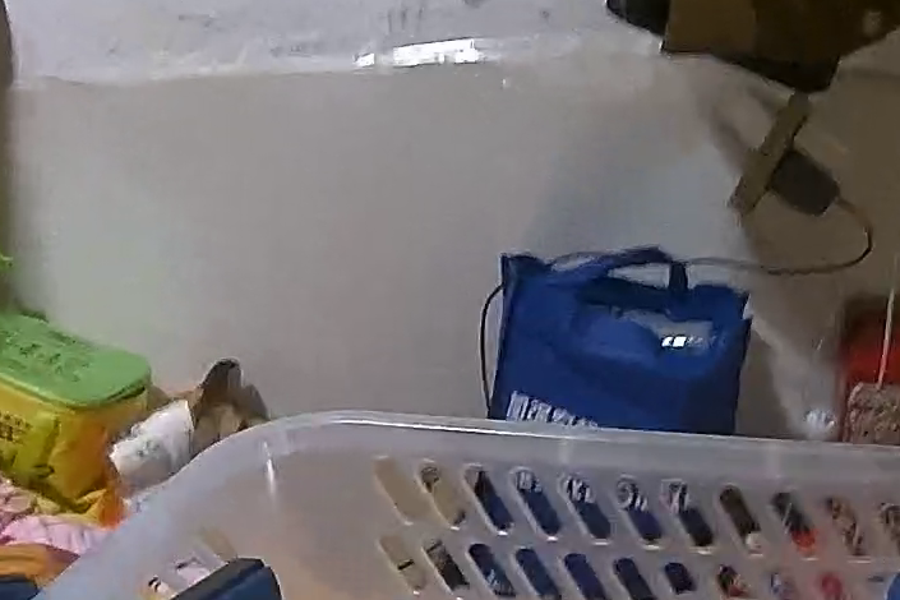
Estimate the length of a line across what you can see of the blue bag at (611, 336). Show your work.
Physical size ≈ 24.9 cm
Endpoints: (498, 327), (747, 348)
Size in the image = sqrt((747 - 498)^2 + (348 - 327)^2) = 250 px
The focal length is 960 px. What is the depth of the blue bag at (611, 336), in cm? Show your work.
Distance = focal length * physical size / size in the image = 960 * 24.9 / 250 = 95.6 cm
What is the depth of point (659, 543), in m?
0.300
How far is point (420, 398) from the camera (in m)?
1.089
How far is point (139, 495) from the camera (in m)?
1.024
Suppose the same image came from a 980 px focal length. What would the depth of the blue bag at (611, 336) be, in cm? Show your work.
Distance = focal length * physical size / size in the image = 980 * 24.9 / 250 = 97.6 cm
